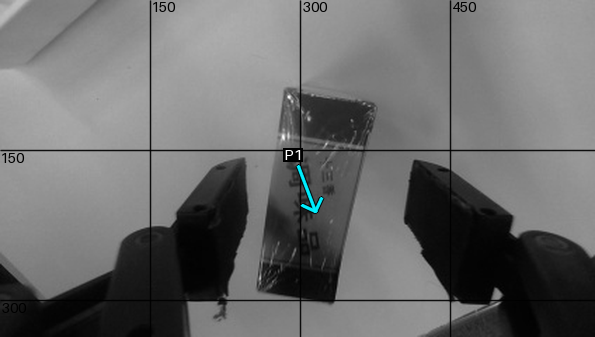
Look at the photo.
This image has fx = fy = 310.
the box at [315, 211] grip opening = 1 inch.
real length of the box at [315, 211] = 2 inches.
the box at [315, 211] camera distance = 3 inches.
